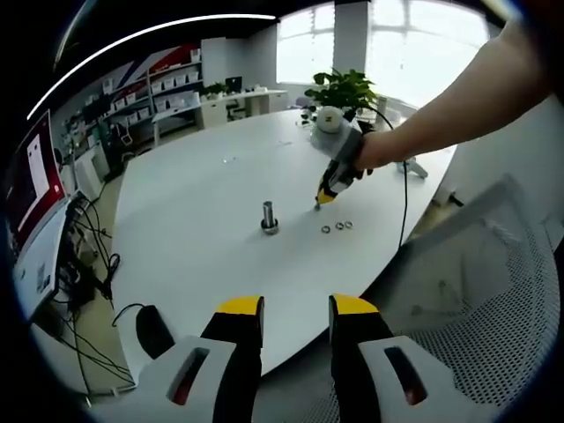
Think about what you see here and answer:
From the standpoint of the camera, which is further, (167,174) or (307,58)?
(307,58)

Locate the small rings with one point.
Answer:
[337,227]

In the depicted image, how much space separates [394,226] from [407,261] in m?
0.100

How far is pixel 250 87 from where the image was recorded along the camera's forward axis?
318.7cm

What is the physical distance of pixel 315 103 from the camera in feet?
2.962

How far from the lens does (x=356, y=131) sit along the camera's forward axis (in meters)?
0.251

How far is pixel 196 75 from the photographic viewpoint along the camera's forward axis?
338.9cm

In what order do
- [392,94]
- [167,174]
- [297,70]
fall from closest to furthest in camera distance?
[167,174], [392,94], [297,70]

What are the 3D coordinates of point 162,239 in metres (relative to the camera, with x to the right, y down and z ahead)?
(-0.301, 0.057, 0.350)

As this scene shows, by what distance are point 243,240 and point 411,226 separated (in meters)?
0.388

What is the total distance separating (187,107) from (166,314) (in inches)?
121.30

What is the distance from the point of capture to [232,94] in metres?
2.924

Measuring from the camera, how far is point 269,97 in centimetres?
283.3

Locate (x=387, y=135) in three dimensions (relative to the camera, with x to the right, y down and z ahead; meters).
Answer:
(0.144, -0.122, 0.243)

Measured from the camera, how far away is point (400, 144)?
0.232 metres

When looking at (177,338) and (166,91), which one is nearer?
(177,338)

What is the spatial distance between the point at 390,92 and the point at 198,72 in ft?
15.102

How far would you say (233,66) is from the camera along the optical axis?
12.338ft
